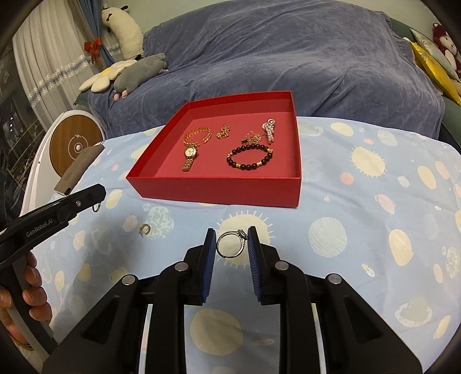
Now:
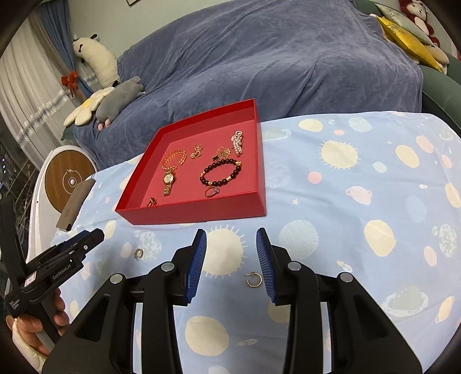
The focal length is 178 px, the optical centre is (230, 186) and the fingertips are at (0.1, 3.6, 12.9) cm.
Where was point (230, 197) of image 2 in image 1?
[262, 181]
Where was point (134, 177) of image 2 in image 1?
[152, 147]
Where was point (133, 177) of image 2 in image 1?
[150, 146]
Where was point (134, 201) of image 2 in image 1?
[149, 171]
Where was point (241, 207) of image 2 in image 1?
[272, 195]
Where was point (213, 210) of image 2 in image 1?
[239, 193]
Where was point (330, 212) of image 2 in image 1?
[359, 215]
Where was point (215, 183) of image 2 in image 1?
[243, 166]
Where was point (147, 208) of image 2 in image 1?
[164, 179]
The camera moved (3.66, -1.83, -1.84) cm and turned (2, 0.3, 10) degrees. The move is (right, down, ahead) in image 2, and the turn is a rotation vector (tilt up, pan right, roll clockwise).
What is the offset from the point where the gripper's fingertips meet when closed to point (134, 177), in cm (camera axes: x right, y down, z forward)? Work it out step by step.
In image 1: (152, 147)
Lens distortion: too large to triangulate
Depth ≈ 30.5 cm
Right of the camera ≈ -18.4 cm
Down from the camera ≈ -1.7 cm
From the fingertips = (right, down, depth) - fingertips = (-18.4, -1.7, 30.5) - (0.1, 3.6, 12.9) = (-18.5, -5.3, 17.6) cm
Would the fingertips close on that exact spot? no
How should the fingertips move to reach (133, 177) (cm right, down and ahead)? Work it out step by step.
In image 1: (150, 146)
Lens distortion: too large to triangulate
Depth ≈ 30.3 cm
Right of the camera ≈ -18.7 cm
Down from the camera ≈ -1.8 cm
From the fingertips = (right, down, depth) - fingertips = (-18.7, -1.8, 30.3) - (0.1, 3.6, 12.9) = (-18.8, -5.4, 17.4) cm
Would the fingertips close on that exact spot? no
